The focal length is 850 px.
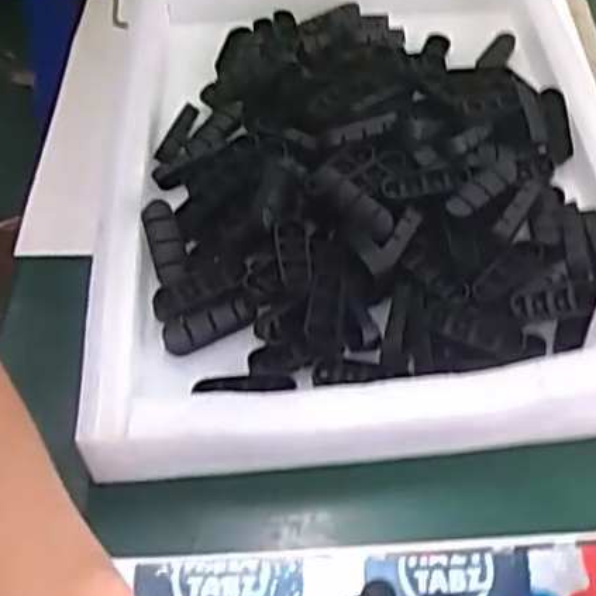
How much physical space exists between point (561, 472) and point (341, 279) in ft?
0.457

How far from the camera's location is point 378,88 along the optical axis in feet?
1.643

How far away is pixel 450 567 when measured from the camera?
0.370 meters

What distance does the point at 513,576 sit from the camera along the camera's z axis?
36.6 cm

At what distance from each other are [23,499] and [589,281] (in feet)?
0.891

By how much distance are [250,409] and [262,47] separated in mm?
267

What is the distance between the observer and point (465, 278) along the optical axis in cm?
41.9

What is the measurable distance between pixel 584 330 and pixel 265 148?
202mm

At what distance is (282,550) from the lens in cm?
38.7

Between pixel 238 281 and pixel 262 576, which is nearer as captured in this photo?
pixel 262 576

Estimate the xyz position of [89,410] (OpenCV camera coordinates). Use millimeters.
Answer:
(-89, 48, 380)

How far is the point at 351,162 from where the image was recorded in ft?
1.525

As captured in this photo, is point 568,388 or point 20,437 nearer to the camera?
point 20,437

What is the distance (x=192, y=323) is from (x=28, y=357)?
0.097 m

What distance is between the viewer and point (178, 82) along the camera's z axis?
60.7 centimetres

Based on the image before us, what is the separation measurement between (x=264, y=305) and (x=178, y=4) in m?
0.293

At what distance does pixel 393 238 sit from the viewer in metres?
0.437

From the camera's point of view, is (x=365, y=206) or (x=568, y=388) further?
(x=365, y=206)

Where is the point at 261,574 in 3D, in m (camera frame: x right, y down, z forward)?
(-0.015, 0.117, 0.375)

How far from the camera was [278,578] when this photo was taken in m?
0.373

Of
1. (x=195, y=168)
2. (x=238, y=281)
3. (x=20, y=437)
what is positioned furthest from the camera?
(x=195, y=168)

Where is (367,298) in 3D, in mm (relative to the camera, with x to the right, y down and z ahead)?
(35, 0, 423)

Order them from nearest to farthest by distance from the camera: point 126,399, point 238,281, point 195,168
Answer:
1. point 126,399
2. point 238,281
3. point 195,168
